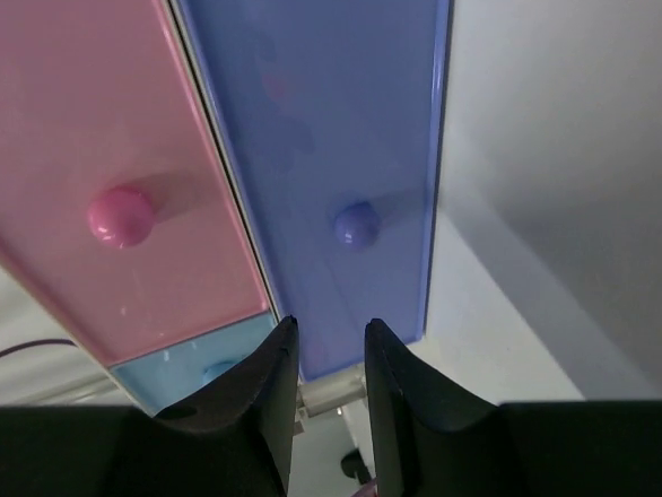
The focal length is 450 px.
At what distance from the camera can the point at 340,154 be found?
15.9 cm

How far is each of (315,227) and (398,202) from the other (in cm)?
3.6

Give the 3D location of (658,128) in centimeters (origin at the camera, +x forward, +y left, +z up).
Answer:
(8.5, -6.4, 2.3)

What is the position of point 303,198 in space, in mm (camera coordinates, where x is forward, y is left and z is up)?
(166, 10, 19)

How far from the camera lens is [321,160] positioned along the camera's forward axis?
158 mm

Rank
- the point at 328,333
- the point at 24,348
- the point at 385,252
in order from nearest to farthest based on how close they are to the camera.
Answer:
1. the point at 385,252
2. the point at 328,333
3. the point at 24,348

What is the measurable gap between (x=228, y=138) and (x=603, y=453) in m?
0.130

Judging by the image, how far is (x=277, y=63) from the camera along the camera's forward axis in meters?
0.131

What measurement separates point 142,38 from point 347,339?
0.562 ft

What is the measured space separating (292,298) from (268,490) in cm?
12.9

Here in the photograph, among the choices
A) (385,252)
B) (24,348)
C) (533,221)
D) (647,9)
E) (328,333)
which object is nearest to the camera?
(647,9)

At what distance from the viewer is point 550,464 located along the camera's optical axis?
0.101ft

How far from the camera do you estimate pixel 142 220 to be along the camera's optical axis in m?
0.144

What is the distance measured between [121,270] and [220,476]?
0.131 m

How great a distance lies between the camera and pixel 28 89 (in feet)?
0.387

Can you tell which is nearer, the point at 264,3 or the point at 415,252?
the point at 264,3

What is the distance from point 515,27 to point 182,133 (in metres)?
0.098

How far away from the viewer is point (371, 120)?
0.154m

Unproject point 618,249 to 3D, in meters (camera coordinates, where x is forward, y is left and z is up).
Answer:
(0.103, -0.068, 0.000)

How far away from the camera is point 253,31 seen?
4.83 inches

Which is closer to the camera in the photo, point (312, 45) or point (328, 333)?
point (312, 45)

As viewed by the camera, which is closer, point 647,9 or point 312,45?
point 647,9

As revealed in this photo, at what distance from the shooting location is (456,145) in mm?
162
